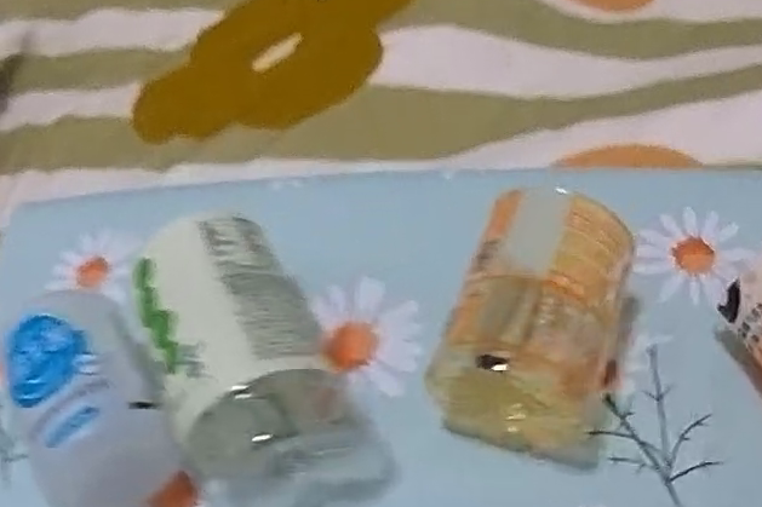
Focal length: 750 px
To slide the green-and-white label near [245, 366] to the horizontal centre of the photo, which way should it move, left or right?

right

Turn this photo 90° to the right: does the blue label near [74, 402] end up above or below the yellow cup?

above

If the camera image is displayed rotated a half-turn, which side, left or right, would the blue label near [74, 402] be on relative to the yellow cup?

right

